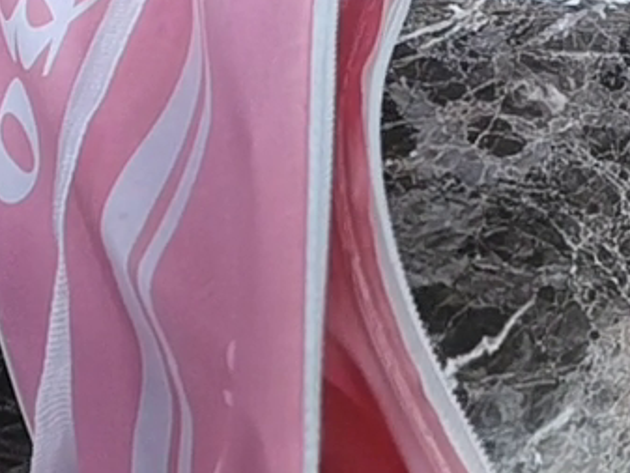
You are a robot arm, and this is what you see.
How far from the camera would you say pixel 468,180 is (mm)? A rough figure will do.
199
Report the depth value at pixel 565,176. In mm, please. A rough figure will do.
202
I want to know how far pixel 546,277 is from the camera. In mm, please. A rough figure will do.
192
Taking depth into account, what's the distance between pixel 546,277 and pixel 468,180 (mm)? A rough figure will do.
39
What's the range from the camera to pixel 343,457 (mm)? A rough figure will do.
148
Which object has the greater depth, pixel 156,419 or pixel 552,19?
pixel 552,19
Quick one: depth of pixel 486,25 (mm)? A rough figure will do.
216
